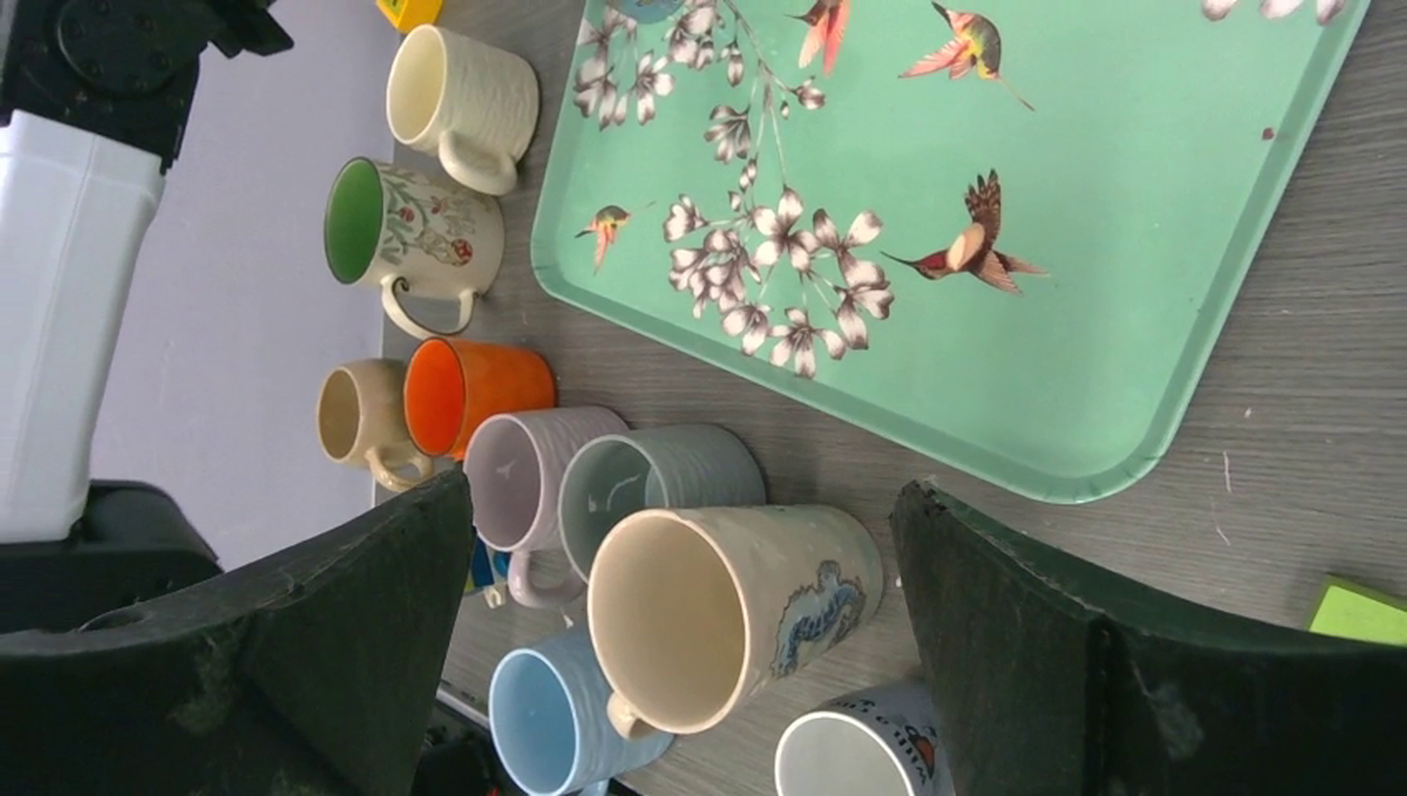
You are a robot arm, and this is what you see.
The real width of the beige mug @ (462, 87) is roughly 12.1 centimeters.
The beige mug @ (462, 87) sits 53.6 centimeters from the camera.
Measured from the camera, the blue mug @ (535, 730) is 47.1 centimeters away.
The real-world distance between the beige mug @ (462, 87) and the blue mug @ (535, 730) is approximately 46.4 centimeters.
